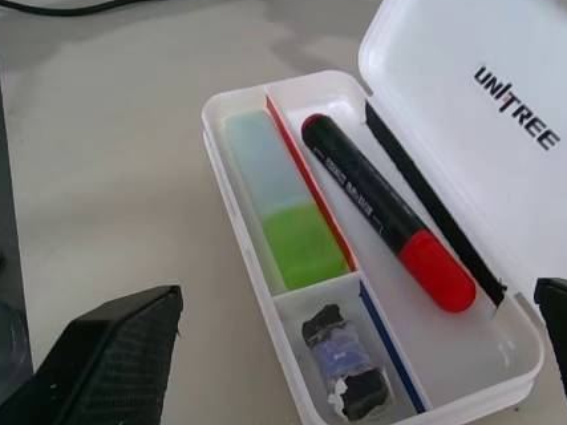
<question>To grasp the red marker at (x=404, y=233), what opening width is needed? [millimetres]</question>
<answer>18 mm, roughly.</answer>
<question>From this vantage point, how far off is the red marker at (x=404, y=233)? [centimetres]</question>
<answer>That's 21.9 cm.</answer>
